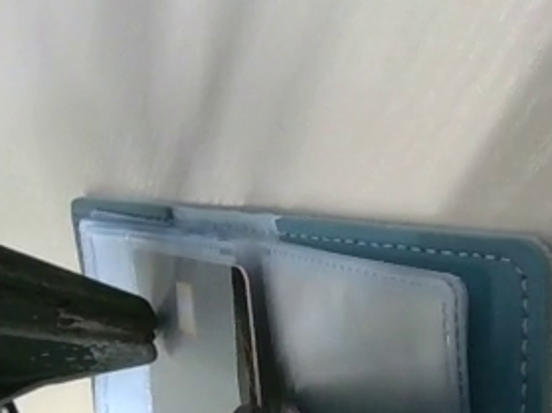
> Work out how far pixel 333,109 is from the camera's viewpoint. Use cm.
12.9 cm
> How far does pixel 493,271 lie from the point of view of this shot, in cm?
10.3 cm
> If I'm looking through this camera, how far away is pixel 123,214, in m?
0.197 m
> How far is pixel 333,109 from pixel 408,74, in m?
0.018 m
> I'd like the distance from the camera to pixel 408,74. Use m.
0.114 m
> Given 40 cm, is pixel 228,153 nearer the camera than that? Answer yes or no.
yes
